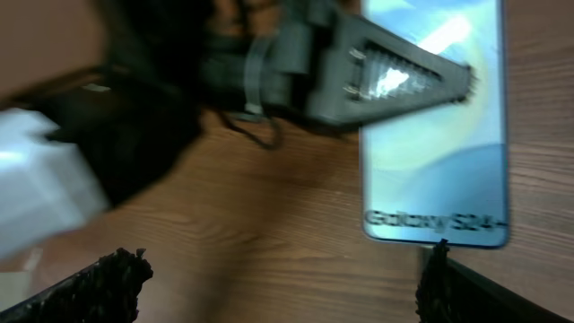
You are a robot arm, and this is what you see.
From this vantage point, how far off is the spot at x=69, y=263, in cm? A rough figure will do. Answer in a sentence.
The spot at x=69, y=263 lies at roughly 63 cm from the camera.
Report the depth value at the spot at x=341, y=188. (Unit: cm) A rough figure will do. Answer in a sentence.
Measured from the camera, the spot at x=341, y=188 is 39 cm away.
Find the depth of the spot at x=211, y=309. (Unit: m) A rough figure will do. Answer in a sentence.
In camera coordinates, the spot at x=211, y=309 has a depth of 0.44 m.
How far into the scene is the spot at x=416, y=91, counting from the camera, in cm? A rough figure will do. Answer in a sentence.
The z-distance from the camera to the spot at x=416, y=91 is 15 cm.
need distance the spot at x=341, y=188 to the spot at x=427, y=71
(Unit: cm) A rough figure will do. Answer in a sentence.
The distance of the spot at x=341, y=188 from the spot at x=427, y=71 is about 25 cm.
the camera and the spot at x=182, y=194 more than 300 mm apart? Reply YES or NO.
YES.
